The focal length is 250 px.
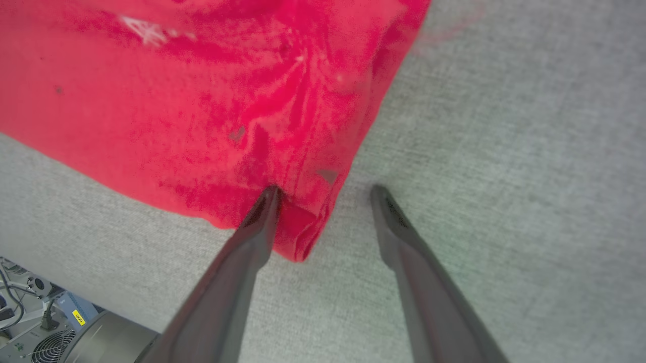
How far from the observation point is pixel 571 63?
6.9 centimetres

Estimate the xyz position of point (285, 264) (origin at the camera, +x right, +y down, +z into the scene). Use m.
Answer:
(-0.016, 0.038, 0.108)

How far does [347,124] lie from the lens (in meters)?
0.079

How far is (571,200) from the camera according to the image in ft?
0.265

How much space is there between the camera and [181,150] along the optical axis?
0.095 metres

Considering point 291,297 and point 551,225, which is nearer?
point 551,225

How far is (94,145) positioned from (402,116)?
0.396 feet

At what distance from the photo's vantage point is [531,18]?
0.067m

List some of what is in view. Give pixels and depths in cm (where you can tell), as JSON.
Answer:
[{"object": "red cloth", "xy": [152, 101], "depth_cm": 8.9}, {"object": "vent grille", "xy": [56, 343]}]

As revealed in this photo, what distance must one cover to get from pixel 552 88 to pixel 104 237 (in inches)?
7.78

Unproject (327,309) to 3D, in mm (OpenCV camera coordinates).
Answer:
(2, 60, 113)

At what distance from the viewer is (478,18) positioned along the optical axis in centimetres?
6.9

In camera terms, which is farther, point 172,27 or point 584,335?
point 584,335

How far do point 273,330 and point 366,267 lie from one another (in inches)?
2.52

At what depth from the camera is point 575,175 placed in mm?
78

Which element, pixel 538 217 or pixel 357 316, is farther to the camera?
pixel 357 316

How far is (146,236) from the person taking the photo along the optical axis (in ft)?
0.384

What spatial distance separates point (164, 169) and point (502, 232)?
0.131m
